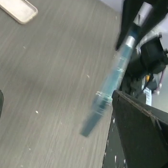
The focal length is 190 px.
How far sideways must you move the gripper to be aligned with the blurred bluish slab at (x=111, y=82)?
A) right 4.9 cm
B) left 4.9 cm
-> A)
